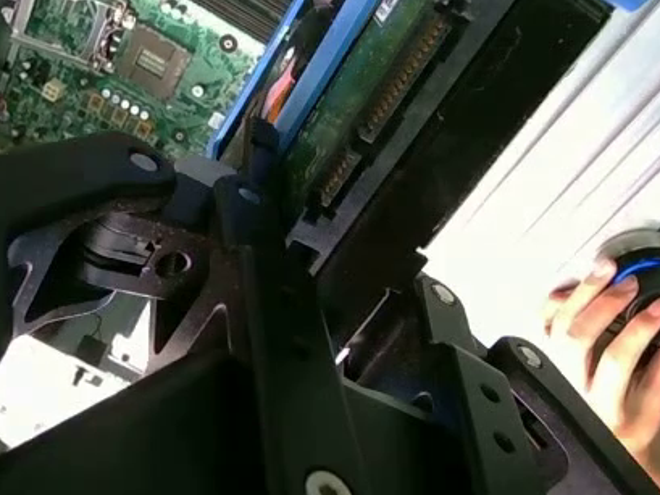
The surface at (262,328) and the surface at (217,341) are 0.01m apart.
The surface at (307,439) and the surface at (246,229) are 0.04m apart.
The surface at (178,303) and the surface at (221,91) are 0.34m apart.
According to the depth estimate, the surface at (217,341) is 0.09m from the camera.
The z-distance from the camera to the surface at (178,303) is 0.11m.
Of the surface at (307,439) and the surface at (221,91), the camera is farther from the surface at (221,91).
